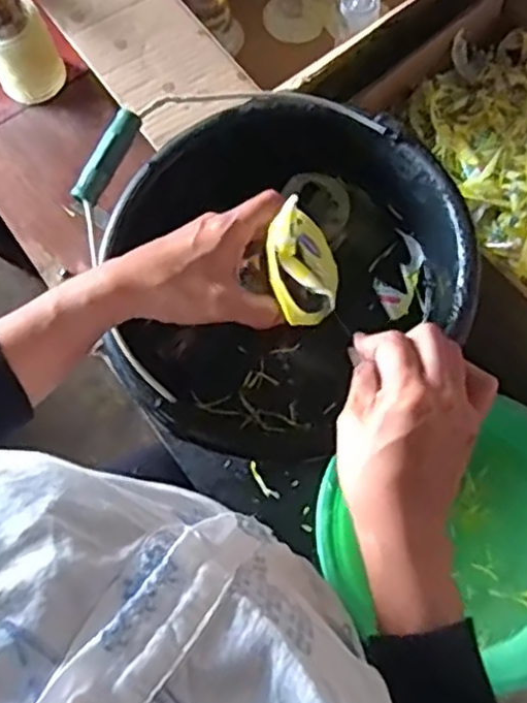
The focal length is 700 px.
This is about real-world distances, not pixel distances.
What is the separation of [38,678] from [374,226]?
17.80 inches

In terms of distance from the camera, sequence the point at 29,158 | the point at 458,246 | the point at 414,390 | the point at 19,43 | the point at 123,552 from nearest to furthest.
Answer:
the point at 123,552 < the point at 414,390 < the point at 458,246 < the point at 19,43 < the point at 29,158

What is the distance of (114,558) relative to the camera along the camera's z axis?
26.1 cm

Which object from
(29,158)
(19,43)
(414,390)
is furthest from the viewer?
(29,158)

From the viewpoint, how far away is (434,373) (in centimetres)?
40.8

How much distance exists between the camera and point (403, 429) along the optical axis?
395mm

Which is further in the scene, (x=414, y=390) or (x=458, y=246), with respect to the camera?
(x=458, y=246)

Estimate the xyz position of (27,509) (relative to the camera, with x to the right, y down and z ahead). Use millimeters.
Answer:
(-84, 55, 257)

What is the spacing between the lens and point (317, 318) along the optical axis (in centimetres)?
46.1

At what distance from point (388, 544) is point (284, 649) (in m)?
0.149

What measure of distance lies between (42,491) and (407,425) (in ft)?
0.673

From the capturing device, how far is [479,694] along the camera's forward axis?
16.13 inches

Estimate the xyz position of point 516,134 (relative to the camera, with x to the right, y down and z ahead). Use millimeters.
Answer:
(227, -195, 612)

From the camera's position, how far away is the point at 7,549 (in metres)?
0.243

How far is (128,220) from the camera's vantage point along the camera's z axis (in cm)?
53.7

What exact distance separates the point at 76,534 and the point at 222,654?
64 mm

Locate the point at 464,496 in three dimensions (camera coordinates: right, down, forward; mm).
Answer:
(187, 132, 675)

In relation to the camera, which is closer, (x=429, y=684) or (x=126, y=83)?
(x=429, y=684)

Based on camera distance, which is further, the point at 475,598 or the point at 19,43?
the point at 19,43

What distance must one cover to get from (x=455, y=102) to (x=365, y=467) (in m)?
0.406

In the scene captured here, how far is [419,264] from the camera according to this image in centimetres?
58.0

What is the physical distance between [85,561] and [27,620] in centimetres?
2.8

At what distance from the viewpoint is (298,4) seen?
2.512ft
